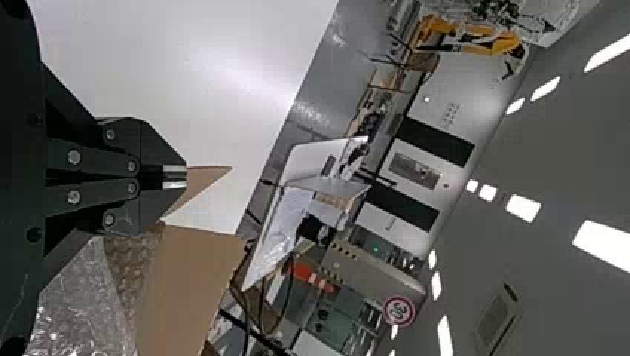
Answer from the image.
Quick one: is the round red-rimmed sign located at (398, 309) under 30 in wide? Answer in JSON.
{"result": true}
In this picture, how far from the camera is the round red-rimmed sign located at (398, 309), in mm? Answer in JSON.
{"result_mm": 4658}
